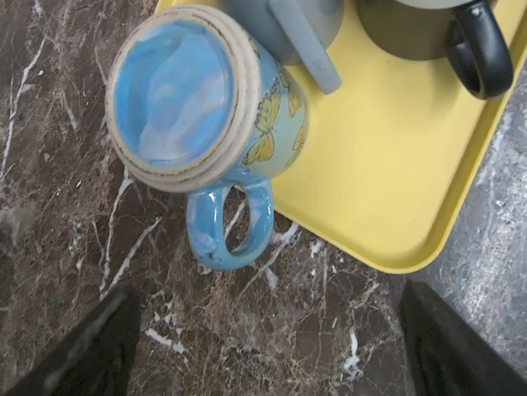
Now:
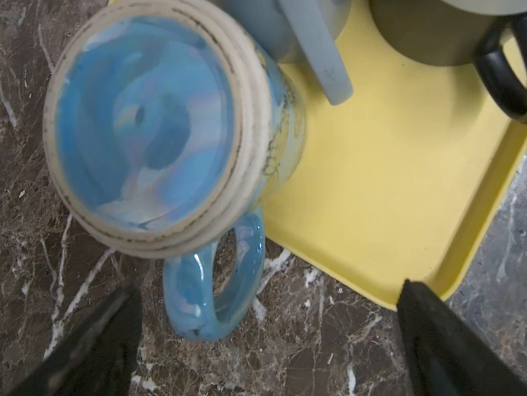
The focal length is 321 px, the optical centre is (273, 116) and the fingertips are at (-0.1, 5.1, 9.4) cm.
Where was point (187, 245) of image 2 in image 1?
[202, 178]
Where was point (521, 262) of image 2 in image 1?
[503, 230]
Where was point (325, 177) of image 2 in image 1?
[326, 159]
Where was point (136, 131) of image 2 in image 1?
[167, 101]
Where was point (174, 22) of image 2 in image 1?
[193, 23]
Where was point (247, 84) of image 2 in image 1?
[242, 62]
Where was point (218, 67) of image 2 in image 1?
[222, 52]
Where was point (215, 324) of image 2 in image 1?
[227, 255]
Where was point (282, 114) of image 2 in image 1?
[272, 88]
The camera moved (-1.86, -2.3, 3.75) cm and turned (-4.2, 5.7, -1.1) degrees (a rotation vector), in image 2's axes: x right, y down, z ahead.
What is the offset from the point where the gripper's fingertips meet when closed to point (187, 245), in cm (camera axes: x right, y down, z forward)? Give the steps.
Same point in image 1: (202, 178)
Lens distortion: small
Without the rotation = (202, 178) rotated by (4.2, -5.7, 1.1) degrees = (168, 154)
Parallax in y = 154 − 245 = -91 px
Pixels from centre = 154 − 116 = 38 px
Depth = (focal length × move down − pixels from centre × move ahead) / parallax = (321 × (-2.3) − 38 × 3.75) / (-91) = (-738.3 − 142.5) / (-91) = -880.8 / (-91) = 9.7 cm
Right of the camera ≈ -2.6 cm
Down from the camera ≈ 3.6 cm
Offset = (right, down, depth) − fingertips = (-2.6, 3.6, 9.7) − (-0.1, 5.1, 9.4) = (-2.5, -1.5, 0.3) cm
If I closed now, would that point be between the fingertips? maybe
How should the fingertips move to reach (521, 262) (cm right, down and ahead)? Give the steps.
Same point in image 1: (503, 230)
Lens distortion: small
Without the rotation = (503, 230) rotated by (4.2, -5.7, 1.1) degrees = (452, 202)
Parallax in x = 452 − 521 = -69 px
Pixels from centre = 452 − 273 = 179 px
Depth = (focal length × move right − pixels from centre × move ahead) / parallax = (321 × (-1.86) − 179 × 3.75) / (-69) = (-597.06 − 671.25) / (-69) = -1268.31 / (-69) = 18.4 cm
Right of the camera ≈ 14.3 cm
Down from the camera ≈ 7.8 cm
Offset = (right, down, depth) − fingertips = (14.3, 7.8, 18.4) − (-0.1, 5.1, 9.4) = (14.4, 2.7, 9.0) cm
If I closed now, would that point be between the fingertips? no
